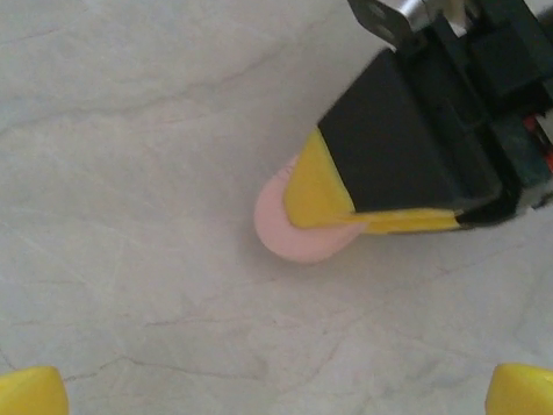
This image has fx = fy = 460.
**Roughly how far is the point at (6, 271) from the charging case @ (299, 244) in the actual scene?**
5.0 inches

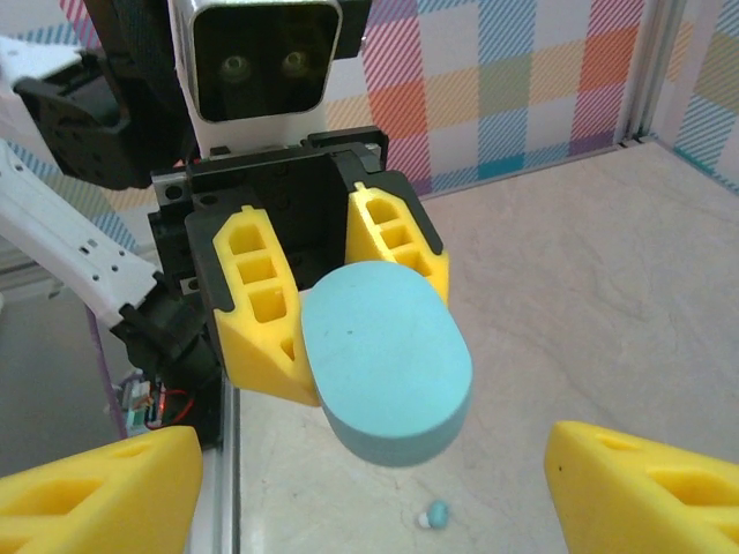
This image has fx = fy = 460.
**Roughly how far is the case @ (387, 358) from the point at (359, 381) in the actual scene?**
0.4 inches

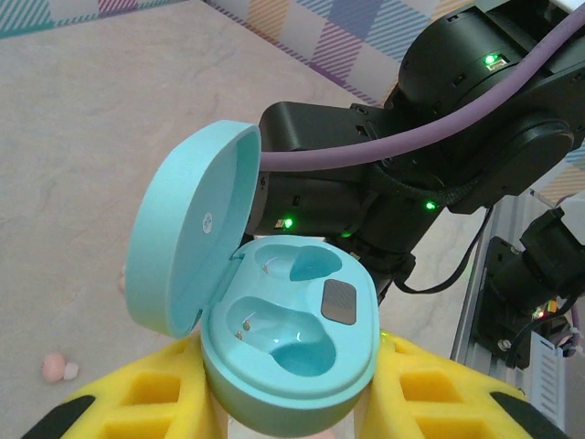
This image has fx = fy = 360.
**Roughly how far is the pale pink earbud @ (55, 368) from the point at (440, 251) in the actual scene?**
17.8 inches

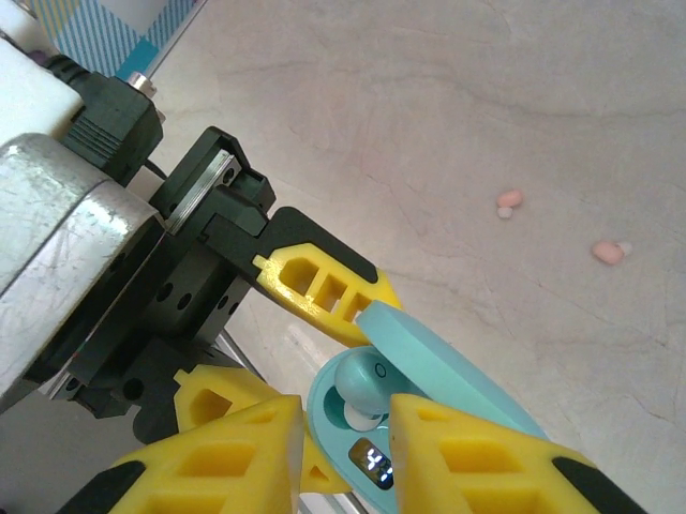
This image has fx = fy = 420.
**Roughly how far is the point at (124, 344) from the pink earbud @ (509, 200) in the actual scene?**
13.1 inches

